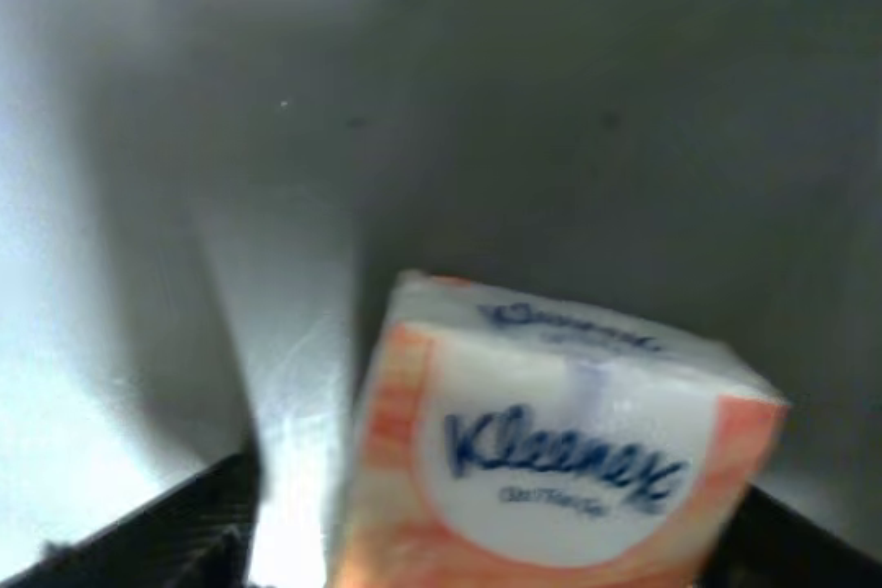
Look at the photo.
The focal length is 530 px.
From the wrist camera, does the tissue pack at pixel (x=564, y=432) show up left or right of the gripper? Right.
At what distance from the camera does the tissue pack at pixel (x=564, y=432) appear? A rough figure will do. 0.06 m.
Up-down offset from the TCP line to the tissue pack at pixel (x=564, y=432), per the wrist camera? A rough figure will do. Up by 0.03 m.
